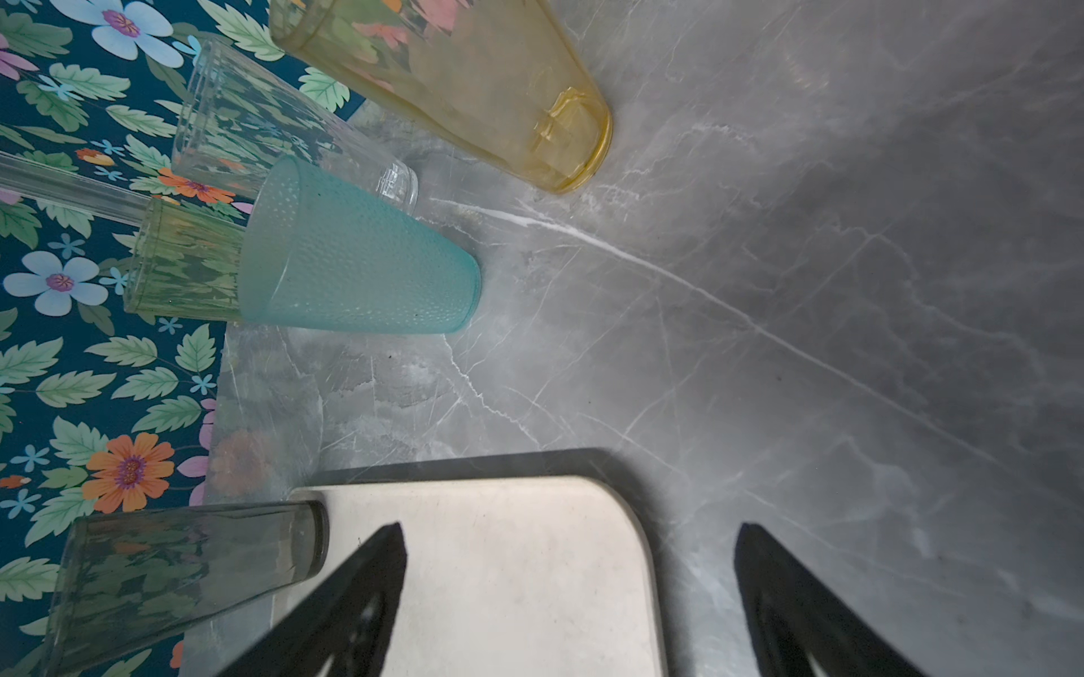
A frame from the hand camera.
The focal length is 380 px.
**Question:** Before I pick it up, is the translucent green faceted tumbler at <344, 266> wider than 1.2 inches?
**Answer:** yes

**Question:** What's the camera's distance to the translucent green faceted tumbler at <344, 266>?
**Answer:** about 7.2 inches

